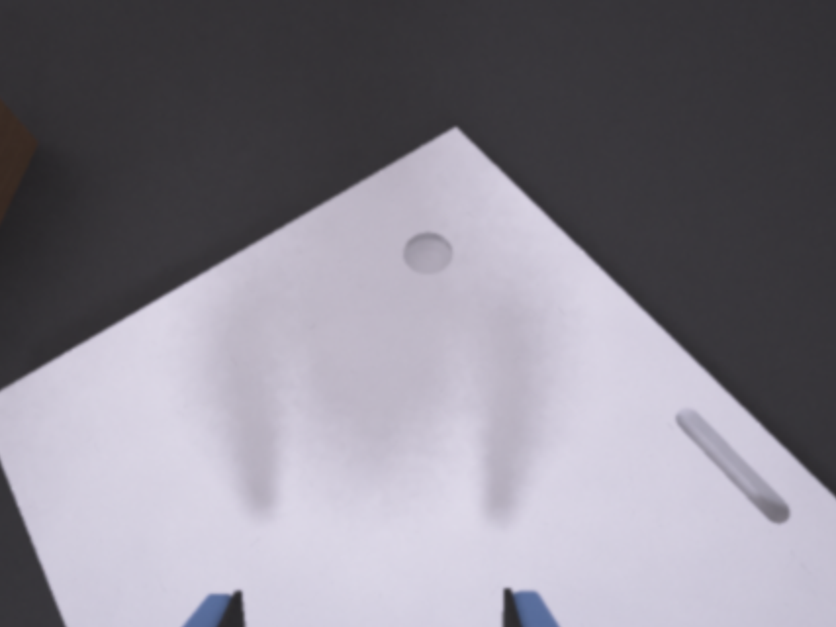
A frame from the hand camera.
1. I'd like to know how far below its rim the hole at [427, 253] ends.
Around 4 millimetres.
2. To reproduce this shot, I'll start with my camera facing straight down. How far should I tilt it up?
Around 28 degrees.
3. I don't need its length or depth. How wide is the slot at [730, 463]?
Around 8 millimetres.
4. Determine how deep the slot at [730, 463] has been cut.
Around 7 millimetres.
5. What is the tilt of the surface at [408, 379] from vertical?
Around 90 degrees.
